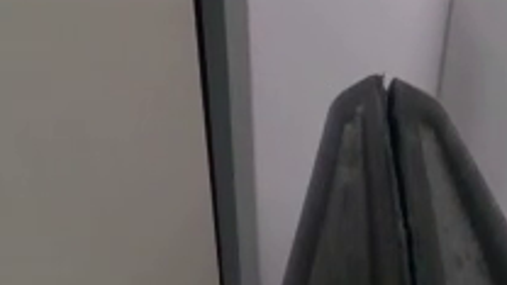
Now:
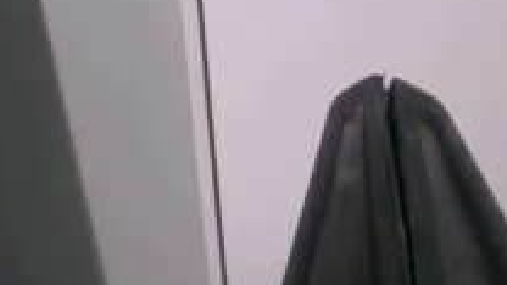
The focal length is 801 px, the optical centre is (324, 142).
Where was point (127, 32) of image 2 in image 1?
hidden
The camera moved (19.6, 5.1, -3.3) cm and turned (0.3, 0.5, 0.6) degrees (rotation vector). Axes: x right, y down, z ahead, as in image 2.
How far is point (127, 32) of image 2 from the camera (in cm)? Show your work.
In image 1: hidden, so can't triangulate
Depth by eye ≈ 77.8 cm
